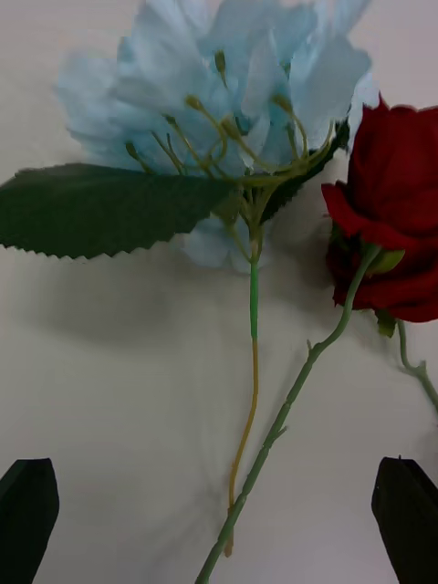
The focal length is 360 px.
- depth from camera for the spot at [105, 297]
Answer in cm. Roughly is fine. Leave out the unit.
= 21
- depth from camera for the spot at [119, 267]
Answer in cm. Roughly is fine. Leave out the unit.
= 21
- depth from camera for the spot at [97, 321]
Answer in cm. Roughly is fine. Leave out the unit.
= 21
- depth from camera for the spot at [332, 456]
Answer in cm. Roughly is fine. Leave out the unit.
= 27
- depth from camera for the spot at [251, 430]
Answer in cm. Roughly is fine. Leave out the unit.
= 24
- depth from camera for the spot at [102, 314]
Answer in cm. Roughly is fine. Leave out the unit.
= 21
